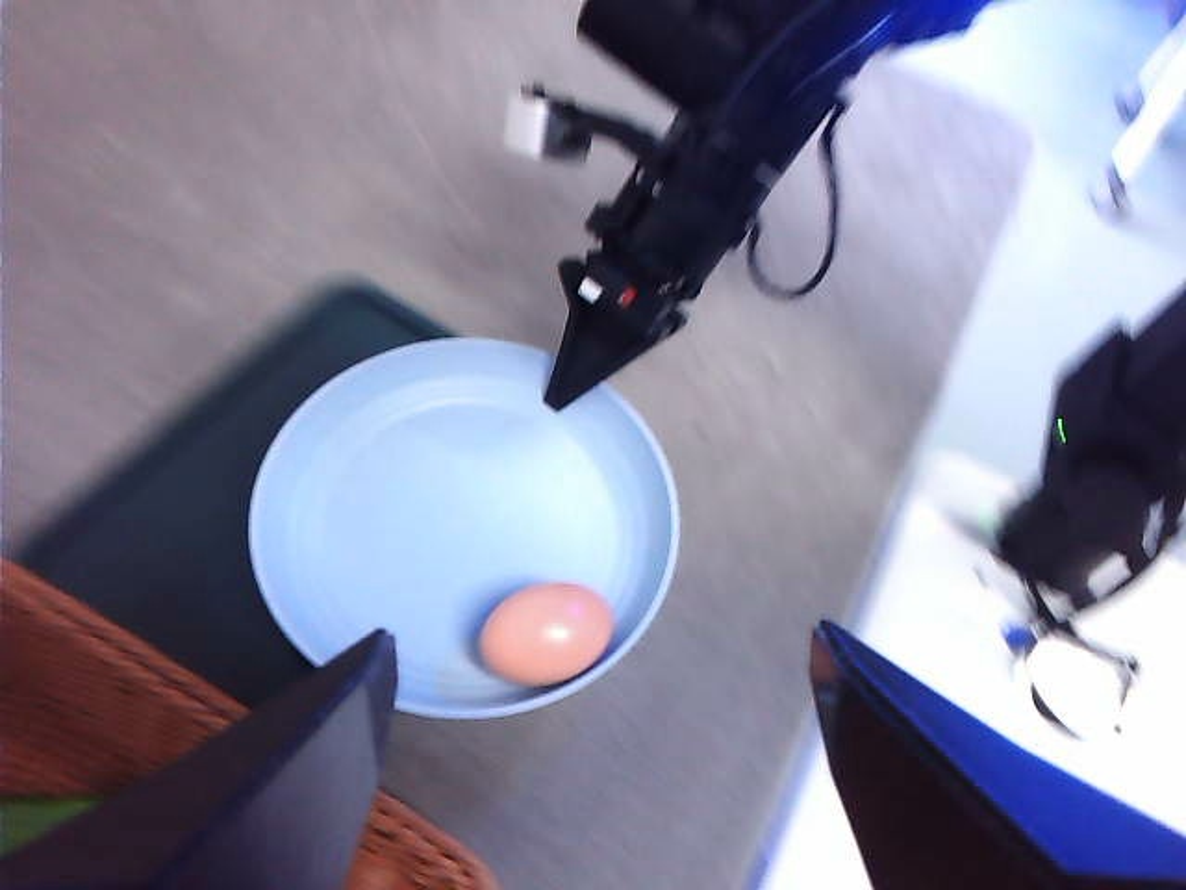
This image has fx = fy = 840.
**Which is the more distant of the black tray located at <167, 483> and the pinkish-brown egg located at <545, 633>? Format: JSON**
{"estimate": "black tray"}

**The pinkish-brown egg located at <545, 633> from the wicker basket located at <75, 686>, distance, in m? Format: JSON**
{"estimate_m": 0.203}

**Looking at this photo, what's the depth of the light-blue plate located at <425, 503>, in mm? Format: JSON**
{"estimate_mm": 450}

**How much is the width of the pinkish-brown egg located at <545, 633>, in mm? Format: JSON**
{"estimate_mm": 62}

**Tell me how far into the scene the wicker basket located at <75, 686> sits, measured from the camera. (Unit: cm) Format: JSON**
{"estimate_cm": 36.5}

